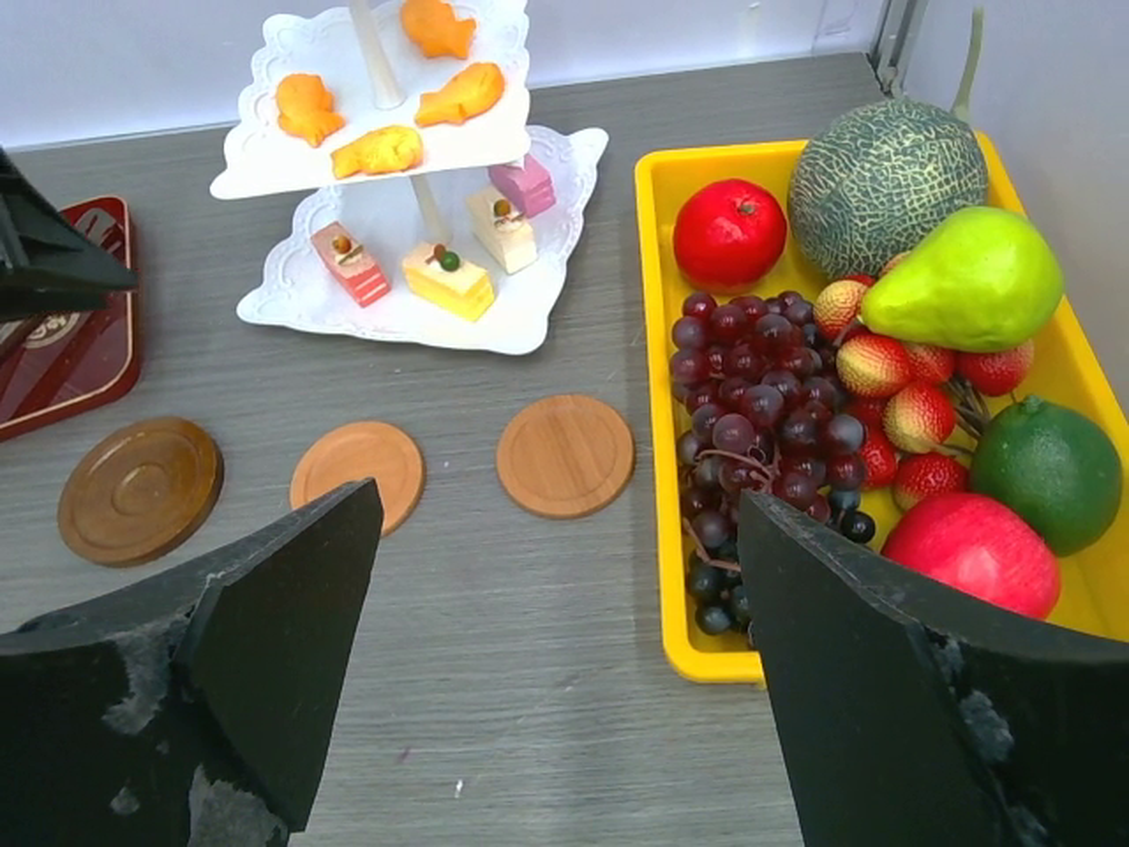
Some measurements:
> please estimate depth for the yellow fruit tray
I need it in inches. No need to be exact.
Roughly 15 inches.
> please estimate depth for the brown coaster located at (567, 450)
I need it in inches. No need to be exact.
Roughly 18 inches.
> Measure how far the brown coaster located at (567, 450) and the yellow fruit tray located at (1068, 378) are from each other. I need it in inches. No need to be exact.
Roughly 11 inches.
> How wide is the brown coaster located at (567, 450), for grasping purposes? I need it in inches. No need to be exact.
Roughly 3 inches.
